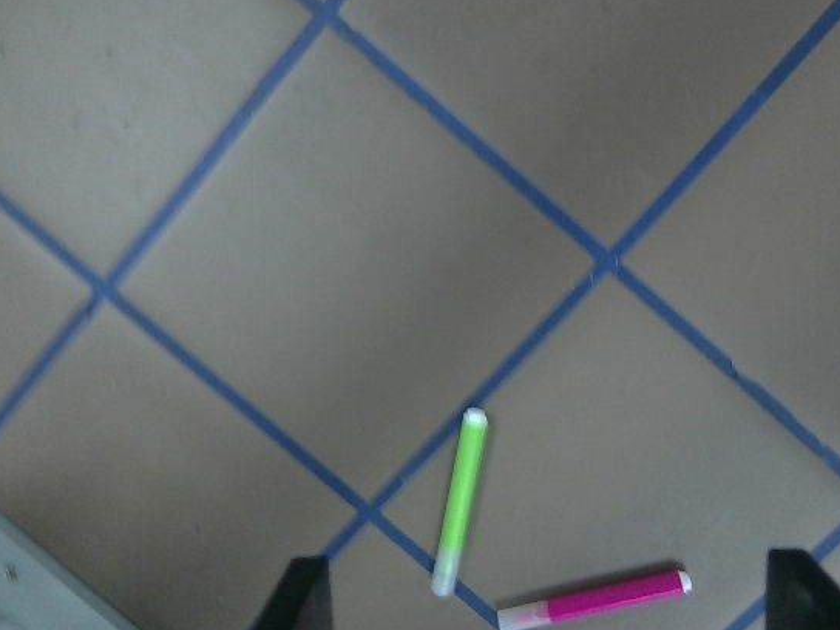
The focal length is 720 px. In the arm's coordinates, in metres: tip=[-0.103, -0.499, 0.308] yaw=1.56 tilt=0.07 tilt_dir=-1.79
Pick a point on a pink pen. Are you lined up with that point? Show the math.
Pink pen: at (667, 585)
Going straight down, the gripper lands at: (542, 352)
Offset right in the picture: about 0.081 m
Offset up in the picture: about -0.157 m
Picture right, in the arm's axes = (cos(yaw), sin(yaw)) = (cos(1.56), sin(1.56)) = (0.011, 1.000)
Picture up, in the arm's axes = (-sin(yaw), cos(yaw)) = (-1.000, 0.011)
Move = offset right * picture right + offset up * picture up = 0.081 * (0.011, 1.000) + (-0.157) * (-1.000, 0.011) = (0.158, 0.079) m
New position = tip + move = (-0.103, -0.499) + (0.158, 0.079) = (0.055, -0.420) m
Length of the move = sqrt(0.158^2 + 0.079^2) = 0.177 m
Lined up (within 0.02 m)? 0.177 >= 0.02, so no
